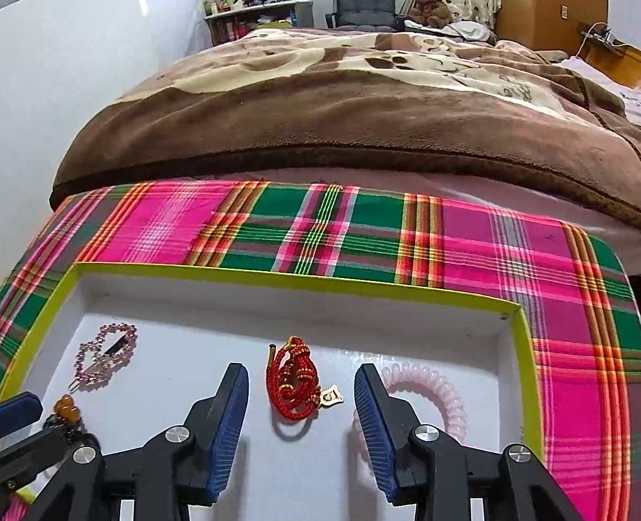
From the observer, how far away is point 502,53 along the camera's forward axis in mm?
870

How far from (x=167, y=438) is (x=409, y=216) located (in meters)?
0.210

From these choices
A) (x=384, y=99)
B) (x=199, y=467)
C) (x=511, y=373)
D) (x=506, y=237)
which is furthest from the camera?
(x=384, y=99)

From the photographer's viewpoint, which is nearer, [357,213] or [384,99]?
[357,213]

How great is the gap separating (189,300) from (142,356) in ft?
0.148

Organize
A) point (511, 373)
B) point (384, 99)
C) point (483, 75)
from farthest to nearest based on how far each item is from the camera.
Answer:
1. point (483, 75)
2. point (384, 99)
3. point (511, 373)

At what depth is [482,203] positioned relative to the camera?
45.7 centimetres

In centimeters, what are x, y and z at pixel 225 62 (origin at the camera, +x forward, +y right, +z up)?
(76.3, -25.6, 57.4)

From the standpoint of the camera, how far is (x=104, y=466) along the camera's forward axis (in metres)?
0.056

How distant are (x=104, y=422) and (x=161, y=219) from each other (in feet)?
0.574

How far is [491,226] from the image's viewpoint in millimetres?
220

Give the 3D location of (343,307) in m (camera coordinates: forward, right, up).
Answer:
(0.158, 0.012, -0.023)

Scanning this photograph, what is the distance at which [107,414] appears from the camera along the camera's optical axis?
136 mm

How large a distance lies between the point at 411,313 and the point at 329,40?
3.919 feet

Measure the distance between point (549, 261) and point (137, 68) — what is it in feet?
6.763

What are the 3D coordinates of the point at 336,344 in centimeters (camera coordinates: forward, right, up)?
(16.1, 0.8, -4.3)

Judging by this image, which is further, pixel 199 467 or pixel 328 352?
pixel 328 352

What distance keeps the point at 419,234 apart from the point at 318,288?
98mm

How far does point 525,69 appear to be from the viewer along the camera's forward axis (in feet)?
2.573

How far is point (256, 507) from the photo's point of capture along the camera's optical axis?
10.7 cm

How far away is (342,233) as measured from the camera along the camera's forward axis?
221 mm

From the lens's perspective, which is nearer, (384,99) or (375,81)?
(384,99)

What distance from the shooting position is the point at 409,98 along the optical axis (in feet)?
1.864
